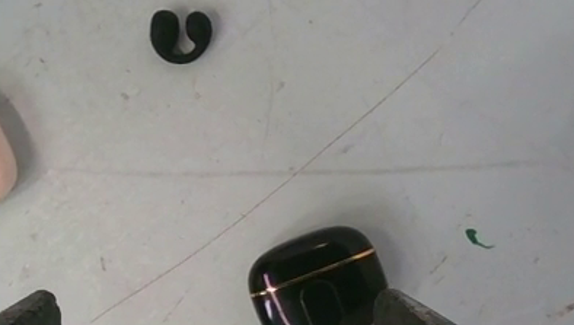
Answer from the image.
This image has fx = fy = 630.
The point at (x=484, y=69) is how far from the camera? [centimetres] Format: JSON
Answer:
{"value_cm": 27.3}
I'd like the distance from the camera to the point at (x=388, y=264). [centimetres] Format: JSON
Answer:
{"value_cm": 26.7}
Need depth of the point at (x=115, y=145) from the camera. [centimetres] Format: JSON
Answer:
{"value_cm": 27.9}
